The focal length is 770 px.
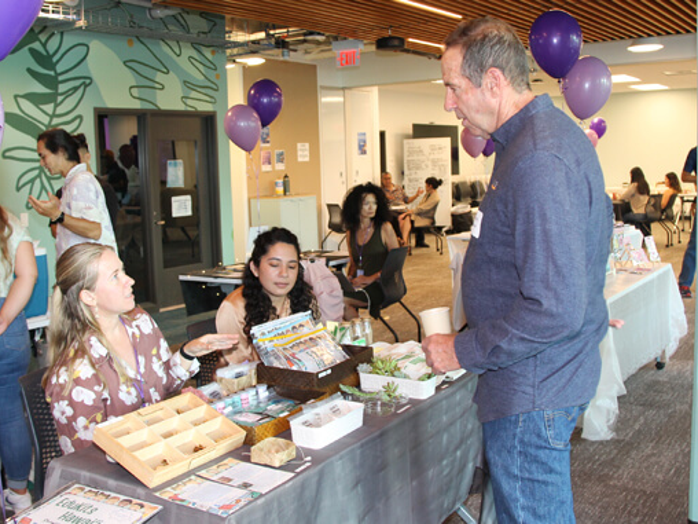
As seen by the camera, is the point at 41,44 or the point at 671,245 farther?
the point at 671,245

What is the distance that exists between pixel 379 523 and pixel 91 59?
652cm

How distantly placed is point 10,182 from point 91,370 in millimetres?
5170

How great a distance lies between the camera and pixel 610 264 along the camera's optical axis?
17.3 feet

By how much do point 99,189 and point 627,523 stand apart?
10.6ft

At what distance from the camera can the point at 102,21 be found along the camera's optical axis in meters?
7.37

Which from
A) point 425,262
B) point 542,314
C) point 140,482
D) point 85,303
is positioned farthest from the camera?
point 425,262

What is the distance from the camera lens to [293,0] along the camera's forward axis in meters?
6.78

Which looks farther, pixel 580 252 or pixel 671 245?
pixel 671 245

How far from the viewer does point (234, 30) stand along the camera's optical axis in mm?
9522

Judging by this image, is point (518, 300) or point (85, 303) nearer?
point (518, 300)

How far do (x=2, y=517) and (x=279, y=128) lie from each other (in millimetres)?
8994

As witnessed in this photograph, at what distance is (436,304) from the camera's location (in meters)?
8.14

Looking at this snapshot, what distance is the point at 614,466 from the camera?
3788mm

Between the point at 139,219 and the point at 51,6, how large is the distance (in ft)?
9.06

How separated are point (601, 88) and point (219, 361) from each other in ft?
15.1

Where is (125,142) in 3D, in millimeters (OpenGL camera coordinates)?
(-2425, 1298, -8285)

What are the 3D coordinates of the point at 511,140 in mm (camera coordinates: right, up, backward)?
(358, 266, -1698)

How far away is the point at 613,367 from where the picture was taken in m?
4.14

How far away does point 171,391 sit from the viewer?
8.50 feet

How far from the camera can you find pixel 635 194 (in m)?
12.8

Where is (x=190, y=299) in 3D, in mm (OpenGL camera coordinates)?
(-1201, -281, -5784)

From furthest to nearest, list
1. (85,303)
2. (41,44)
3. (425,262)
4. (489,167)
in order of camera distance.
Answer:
1. (489,167)
2. (425,262)
3. (41,44)
4. (85,303)
